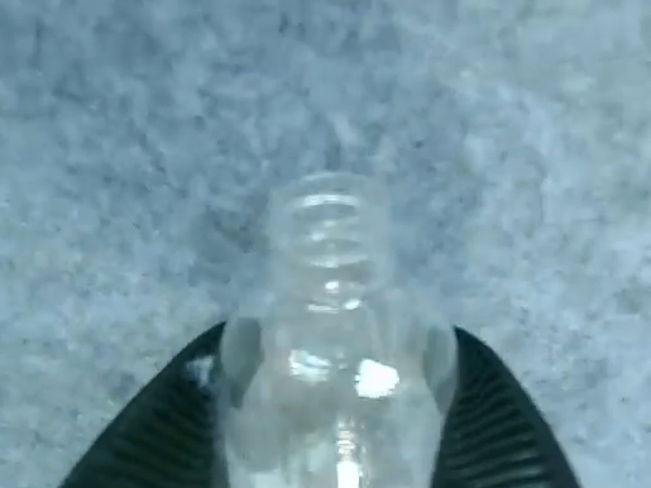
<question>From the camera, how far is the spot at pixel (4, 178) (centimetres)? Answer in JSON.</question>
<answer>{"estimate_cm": 11.7}</answer>
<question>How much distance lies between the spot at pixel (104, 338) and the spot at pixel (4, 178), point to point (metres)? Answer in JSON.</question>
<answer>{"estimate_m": 0.042}</answer>
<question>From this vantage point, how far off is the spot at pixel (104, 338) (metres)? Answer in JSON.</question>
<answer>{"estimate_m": 0.136}</answer>
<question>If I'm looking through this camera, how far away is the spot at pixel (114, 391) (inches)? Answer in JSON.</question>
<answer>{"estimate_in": 5.7}</answer>
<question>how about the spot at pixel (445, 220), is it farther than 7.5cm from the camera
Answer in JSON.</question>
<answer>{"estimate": true}</answer>
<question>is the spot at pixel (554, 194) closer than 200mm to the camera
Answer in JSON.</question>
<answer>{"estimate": true}</answer>
